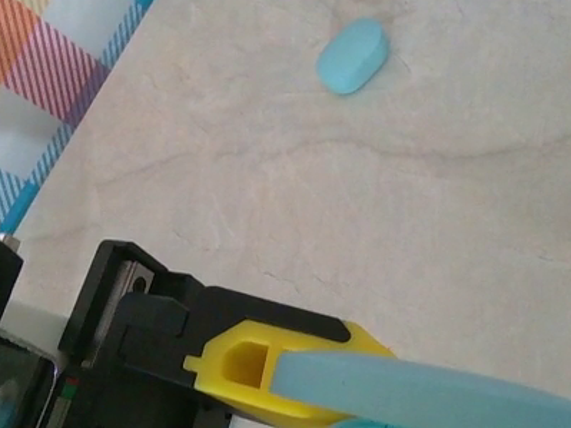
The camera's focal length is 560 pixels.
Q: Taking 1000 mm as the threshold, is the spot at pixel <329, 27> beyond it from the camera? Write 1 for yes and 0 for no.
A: 0
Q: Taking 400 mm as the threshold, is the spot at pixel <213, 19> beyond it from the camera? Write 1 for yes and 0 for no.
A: 1
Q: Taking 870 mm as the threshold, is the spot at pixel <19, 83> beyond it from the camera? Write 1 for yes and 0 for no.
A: 0
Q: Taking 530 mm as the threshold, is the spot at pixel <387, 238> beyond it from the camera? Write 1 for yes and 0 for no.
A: 0
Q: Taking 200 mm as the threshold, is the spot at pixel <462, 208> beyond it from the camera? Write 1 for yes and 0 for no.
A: 1
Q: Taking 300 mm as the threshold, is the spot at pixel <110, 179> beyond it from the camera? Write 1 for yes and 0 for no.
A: 1
